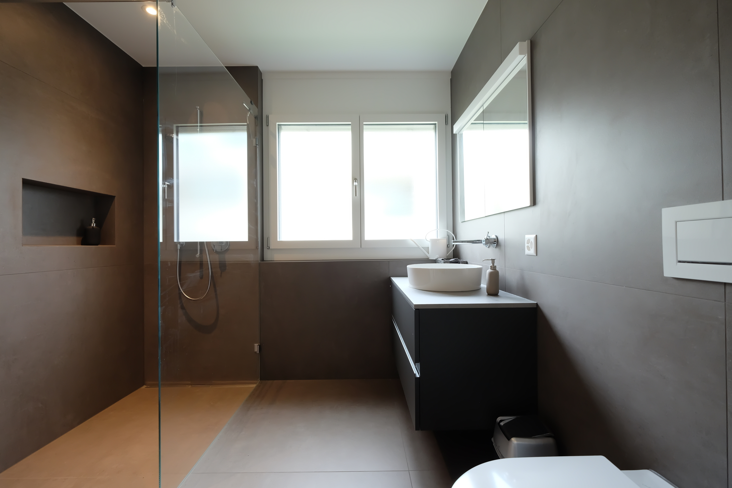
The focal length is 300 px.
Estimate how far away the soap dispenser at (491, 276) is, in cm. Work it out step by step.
Endpoints: (489, 259), (494, 295)
Real size ≈ 18.0 cm
Size in the image = √((494 − 489)² + (295 − 259)²) = 36 px
Distance = focal length × real size / size in the image = 300 × 18.0 / 36 = 150.0 cm
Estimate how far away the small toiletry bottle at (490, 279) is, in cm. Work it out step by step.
Endpoints: (489, 259), (494, 295)
Real size ≈ 18.1 cm
Size in the image = √((494 − 489)² + (295 − 259)²) = 36 px
Distance = focal length × real size / size in the image = 300 × 18.1 / 36 = 150.8 cm
